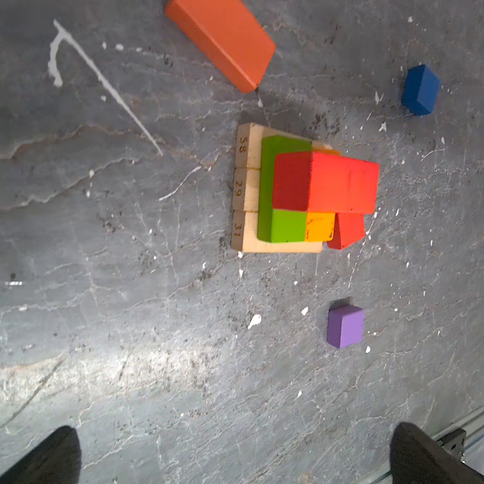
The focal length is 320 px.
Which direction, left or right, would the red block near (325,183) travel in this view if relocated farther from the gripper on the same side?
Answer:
right
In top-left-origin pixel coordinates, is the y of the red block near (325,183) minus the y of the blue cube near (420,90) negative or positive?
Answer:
positive
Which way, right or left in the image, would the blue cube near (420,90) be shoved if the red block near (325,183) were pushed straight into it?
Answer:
right
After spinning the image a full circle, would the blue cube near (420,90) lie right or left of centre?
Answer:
right
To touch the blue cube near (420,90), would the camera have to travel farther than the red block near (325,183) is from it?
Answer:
yes
